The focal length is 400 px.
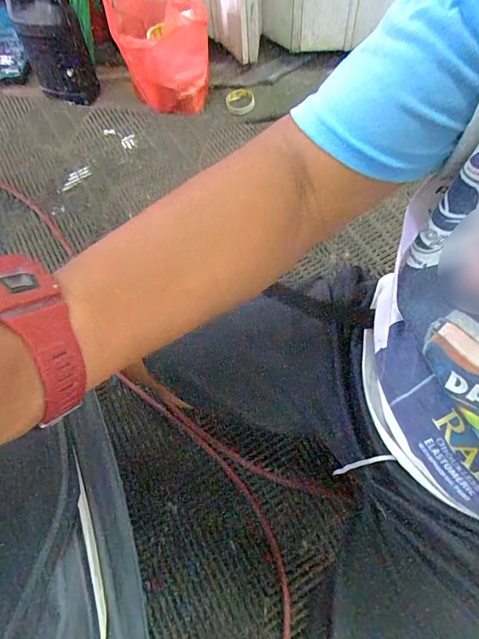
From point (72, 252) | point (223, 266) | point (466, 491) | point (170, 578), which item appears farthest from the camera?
point (72, 252)

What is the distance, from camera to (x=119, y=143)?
3.764 ft

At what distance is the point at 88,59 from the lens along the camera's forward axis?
120.4 centimetres

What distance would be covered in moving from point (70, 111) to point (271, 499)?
1237mm

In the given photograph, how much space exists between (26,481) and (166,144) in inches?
43.13

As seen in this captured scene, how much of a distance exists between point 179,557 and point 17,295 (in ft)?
2.251

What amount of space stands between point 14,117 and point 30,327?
1456 mm

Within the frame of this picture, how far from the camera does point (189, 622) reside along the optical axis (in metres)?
0.658

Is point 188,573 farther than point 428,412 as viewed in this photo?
Yes

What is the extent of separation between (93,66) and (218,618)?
4.784 feet

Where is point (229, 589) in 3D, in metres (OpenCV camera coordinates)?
(-0.016, 0.460, 0.677)

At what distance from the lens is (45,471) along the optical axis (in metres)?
0.237

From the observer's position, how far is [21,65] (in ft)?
4.189

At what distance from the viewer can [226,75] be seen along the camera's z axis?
117.5cm

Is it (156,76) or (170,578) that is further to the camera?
(156,76)

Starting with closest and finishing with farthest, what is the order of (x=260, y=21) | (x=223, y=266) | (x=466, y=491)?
(x=223, y=266) → (x=466, y=491) → (x=260, y=21)

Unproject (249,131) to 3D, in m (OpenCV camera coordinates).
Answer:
(0.028, -0.541, 1.142)

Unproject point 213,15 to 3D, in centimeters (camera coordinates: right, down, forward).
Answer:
(-6.9, -81.5, 106.4)

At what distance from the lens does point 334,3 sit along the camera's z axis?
104.3cm

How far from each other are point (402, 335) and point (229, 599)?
1.854 ft

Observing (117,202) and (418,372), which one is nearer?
(418,372)

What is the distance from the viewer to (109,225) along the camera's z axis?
1058 millimetres

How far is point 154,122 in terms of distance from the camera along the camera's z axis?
113.5 centimetres
